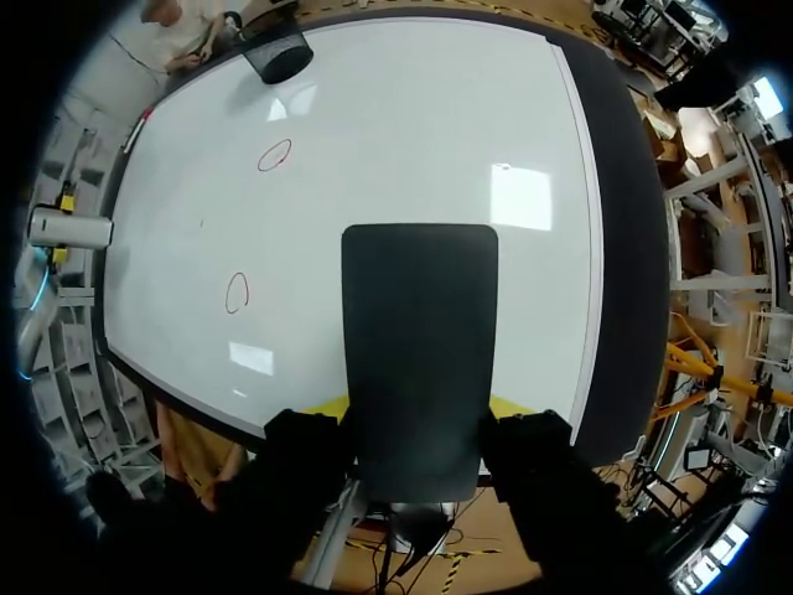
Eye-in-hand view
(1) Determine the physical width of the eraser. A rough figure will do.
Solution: 5 cm
